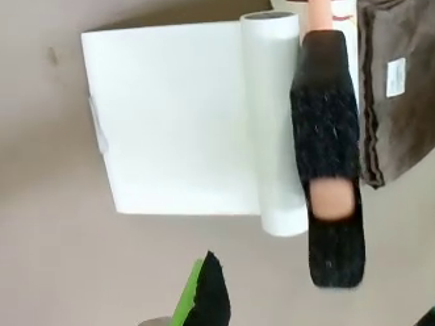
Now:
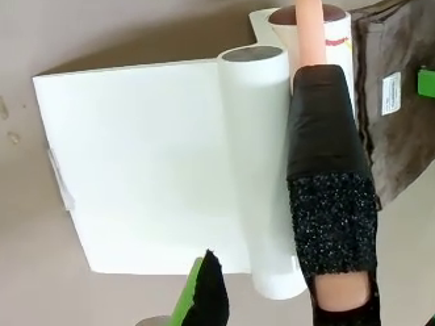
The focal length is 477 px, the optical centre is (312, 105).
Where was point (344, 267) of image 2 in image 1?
[334, 173]
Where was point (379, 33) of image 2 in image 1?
[385, 20]
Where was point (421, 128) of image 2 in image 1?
[425, 113]
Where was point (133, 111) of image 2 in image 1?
[166, 64]
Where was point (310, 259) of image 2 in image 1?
[306, 163]
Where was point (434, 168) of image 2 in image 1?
out of view
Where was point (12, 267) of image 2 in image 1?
[47, 202]
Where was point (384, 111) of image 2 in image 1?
[389, 92]
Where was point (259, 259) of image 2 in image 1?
[267, 197]
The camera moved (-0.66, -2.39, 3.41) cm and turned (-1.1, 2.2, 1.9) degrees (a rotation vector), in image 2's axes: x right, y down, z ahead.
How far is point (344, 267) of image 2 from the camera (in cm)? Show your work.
Same point in image 1: (334, 173)
Lens distortion: too large to triangulate
Estimated depth ≈ 12.0 cm
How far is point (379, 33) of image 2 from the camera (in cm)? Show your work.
Same point in image 1: (385, 20)
Lens distortion: small
Without the rotation = (385, 20) rotated by (1.1, -2.2, -1.9) degrees = (364, 9)
Disparity in y = 9 − 33 = -24 px
Pixels from centre = 9 − 105 = -96 px
Depth = (focal length × move down − pixels from centre × move ahead) / disparity = (477 × (-2.39) − (-96) × 3.41) / (-24) = (-1140.03 − (-327.36)) / (-24) = -812.67 / (-24) = 33.9 cm
